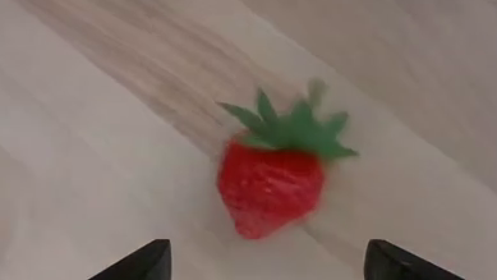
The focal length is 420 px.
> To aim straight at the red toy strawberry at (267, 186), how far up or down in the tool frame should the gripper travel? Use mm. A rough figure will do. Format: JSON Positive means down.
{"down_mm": -19}
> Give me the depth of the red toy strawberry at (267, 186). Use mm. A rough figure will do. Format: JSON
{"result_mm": 107}
